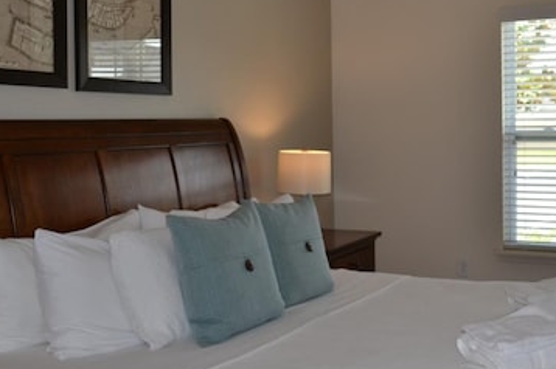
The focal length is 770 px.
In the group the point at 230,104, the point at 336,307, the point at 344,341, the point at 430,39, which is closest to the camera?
the point at 344,341

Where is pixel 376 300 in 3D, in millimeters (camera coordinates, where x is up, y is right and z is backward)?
(-487, 416, -3225)

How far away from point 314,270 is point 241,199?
97 centimetres

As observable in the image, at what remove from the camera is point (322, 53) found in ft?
17.6

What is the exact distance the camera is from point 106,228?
3.04 metres

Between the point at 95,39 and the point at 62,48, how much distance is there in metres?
0.21

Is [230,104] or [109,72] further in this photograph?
[230,104]

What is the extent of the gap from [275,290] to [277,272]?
8.9 inches

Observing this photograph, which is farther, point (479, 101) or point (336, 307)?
point (479, 101)

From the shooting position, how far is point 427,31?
515 cm

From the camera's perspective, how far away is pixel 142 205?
3465 mm

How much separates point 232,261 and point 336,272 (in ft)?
3.82

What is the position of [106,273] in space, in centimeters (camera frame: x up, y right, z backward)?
(-30, -58, -271)

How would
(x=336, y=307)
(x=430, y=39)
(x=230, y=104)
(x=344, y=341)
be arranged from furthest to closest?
(x=430, y=39), (x=230, y=104), (x=336, y=307), (x=344, y=341)

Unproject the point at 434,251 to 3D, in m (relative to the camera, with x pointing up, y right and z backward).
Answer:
(-0.47, 1.08, -5.25)

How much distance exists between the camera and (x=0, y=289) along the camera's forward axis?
260 centimetres

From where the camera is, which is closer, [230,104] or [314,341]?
[314,341]

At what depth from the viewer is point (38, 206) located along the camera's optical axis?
2970 millimetres

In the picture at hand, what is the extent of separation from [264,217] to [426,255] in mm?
2362

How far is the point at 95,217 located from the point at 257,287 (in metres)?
0.81

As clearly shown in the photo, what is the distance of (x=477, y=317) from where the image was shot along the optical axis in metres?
2.87

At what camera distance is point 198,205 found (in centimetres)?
382

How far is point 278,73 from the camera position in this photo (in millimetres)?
4822
